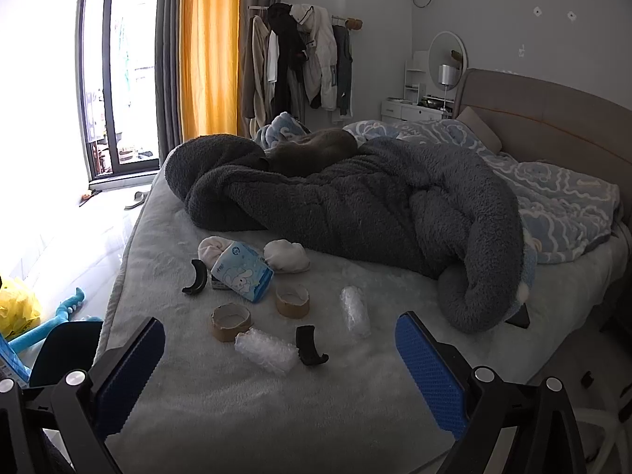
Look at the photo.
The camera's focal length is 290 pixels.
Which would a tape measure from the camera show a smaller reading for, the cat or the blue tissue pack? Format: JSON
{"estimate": "the blue tissue pack"}

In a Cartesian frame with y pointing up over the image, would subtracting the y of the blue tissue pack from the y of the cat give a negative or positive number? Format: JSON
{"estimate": "positive"}

